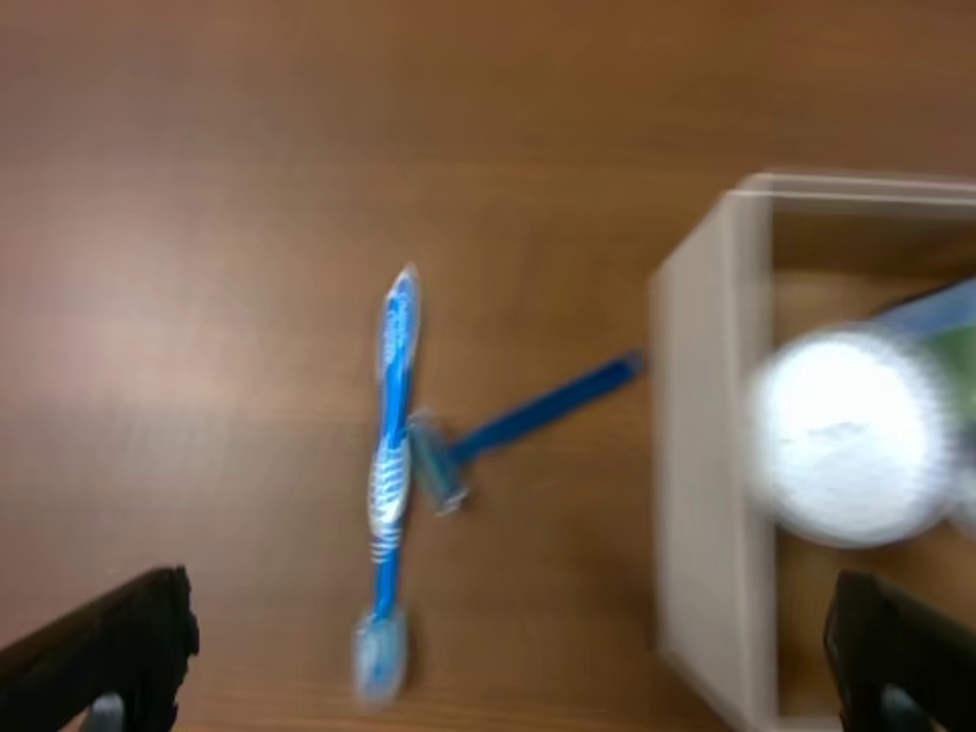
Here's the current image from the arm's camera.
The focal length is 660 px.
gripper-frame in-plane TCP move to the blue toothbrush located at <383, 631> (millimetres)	59 left; 163 down
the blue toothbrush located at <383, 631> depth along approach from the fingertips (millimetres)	141
